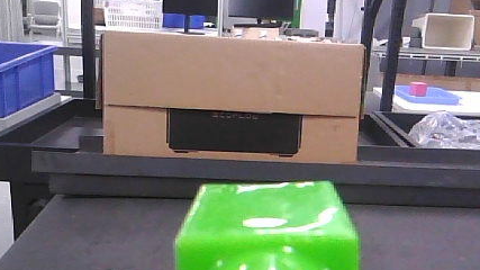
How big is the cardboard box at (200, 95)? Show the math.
Real size ~ 44.7 cm
Edges: (103, 92), (359, 102)
Apparent size = sqrt((359 - 103)**2 + (102 - 92)**2) = 256 px
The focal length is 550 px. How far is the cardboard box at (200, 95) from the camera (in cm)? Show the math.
Distance = focal length * real size / apparent size = 550 * 44.7 / 256 = 96.0 cm
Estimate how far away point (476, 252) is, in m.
0.86
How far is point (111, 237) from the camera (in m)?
0.84
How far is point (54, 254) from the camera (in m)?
0.78
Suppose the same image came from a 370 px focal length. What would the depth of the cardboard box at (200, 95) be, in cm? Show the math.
Distance = focal length * real size / apparent size = 370 * 44.7 / 256 = 64.6 cm
